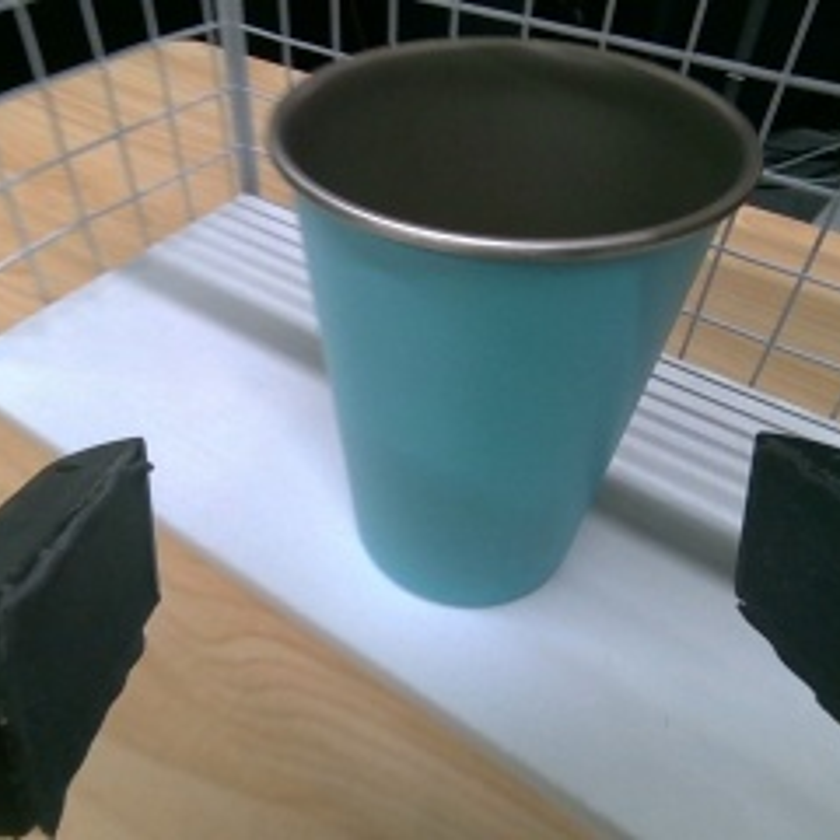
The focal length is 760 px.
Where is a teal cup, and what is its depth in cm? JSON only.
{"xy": [523, 173], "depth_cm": 17.6}
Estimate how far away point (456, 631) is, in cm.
19.9
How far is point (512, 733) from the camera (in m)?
0.180
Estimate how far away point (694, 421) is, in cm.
25.7
